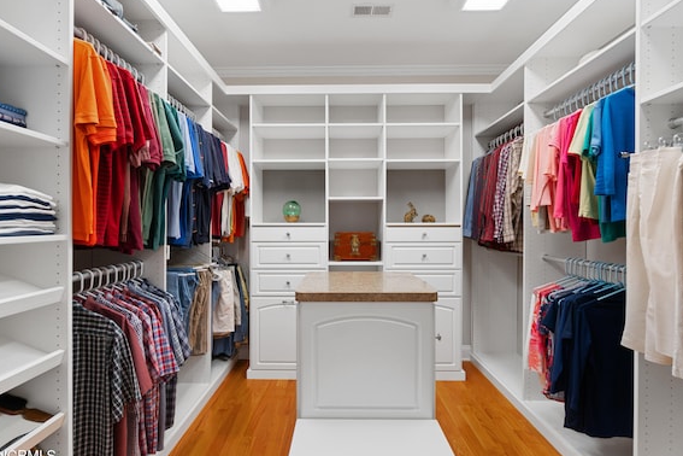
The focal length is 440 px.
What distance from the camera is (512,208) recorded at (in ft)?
9.99

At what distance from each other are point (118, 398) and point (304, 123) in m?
2.55

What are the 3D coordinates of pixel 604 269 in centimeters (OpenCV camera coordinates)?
(142, 22, 241)

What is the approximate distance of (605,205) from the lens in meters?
1.95

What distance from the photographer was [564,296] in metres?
2.39

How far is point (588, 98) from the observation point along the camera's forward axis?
100 inches

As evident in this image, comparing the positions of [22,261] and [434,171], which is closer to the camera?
[22,261]

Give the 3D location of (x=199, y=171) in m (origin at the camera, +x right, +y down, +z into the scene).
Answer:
(-0.80, -0.32, 2.46)

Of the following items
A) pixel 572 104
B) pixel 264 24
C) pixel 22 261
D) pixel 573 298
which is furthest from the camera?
pixel 264 24

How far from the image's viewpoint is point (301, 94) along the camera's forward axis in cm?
356

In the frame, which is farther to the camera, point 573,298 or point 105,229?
point 573,298

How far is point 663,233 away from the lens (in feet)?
5.10

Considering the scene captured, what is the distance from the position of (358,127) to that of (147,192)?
6.56ft

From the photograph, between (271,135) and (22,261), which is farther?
(271,135)

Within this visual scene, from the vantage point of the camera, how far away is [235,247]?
4.00 m

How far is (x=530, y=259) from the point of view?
2899 millimetres

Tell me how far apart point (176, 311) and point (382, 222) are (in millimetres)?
1851

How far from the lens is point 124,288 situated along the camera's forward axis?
2032 mm

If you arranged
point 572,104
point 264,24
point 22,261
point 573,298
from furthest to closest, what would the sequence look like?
point 264,24 > point 572,104 > point 573,298 > point 22,261

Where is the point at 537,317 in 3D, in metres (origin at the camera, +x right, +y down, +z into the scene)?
(1.12, 0.51, 2.55)

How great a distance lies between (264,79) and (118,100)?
2635 millimetres

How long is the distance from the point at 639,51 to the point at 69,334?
239 cm

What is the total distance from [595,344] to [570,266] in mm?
647
